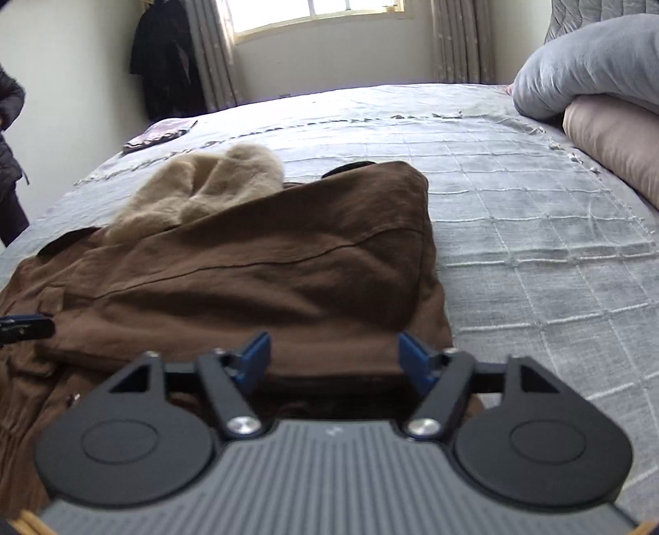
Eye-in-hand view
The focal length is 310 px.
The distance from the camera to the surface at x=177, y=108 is 196.4 cm.
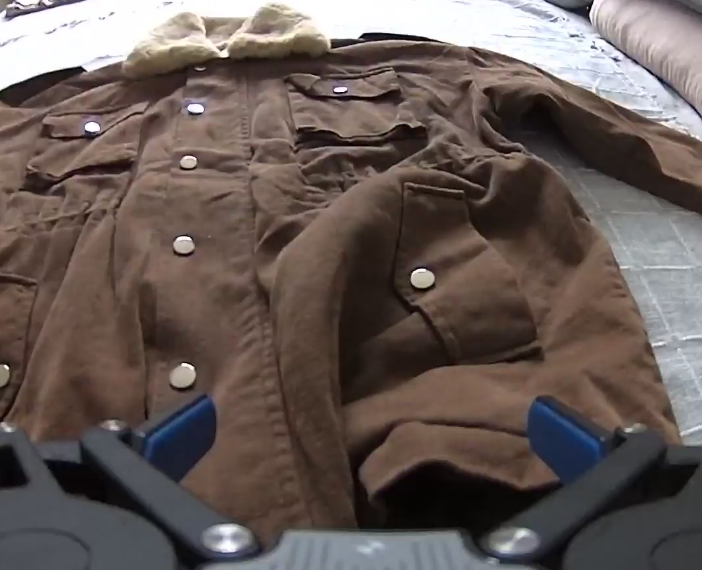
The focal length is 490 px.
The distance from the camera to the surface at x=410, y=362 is 25.2 cm.
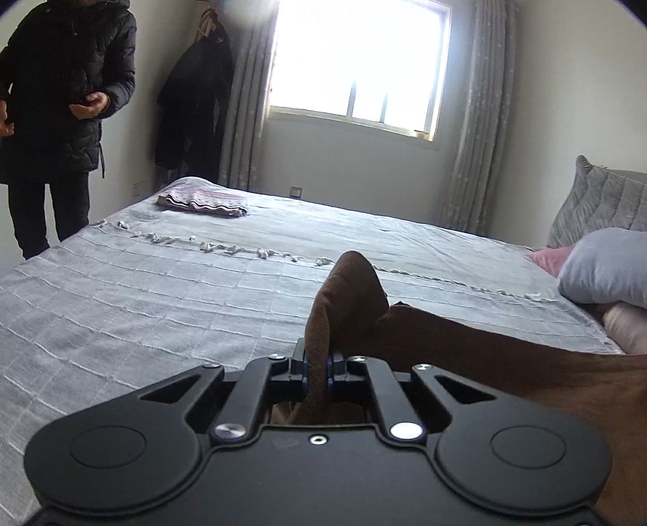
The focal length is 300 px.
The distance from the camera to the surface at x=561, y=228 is 127.2 cm.
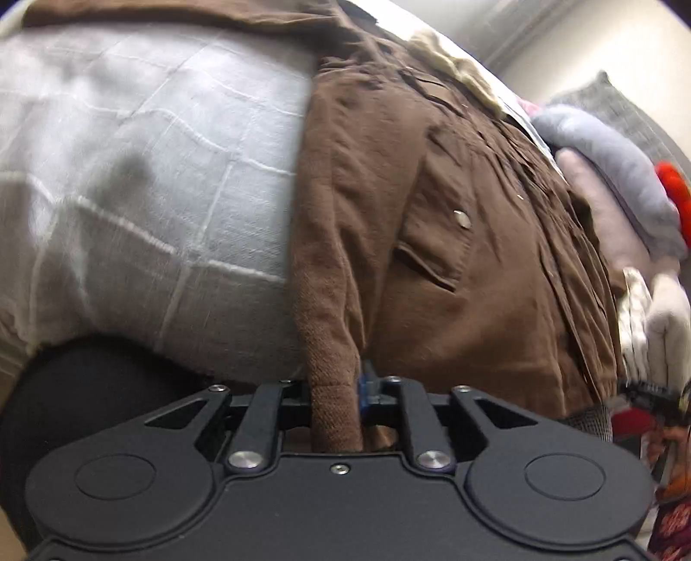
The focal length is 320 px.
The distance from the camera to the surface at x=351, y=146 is 20.8 cm.
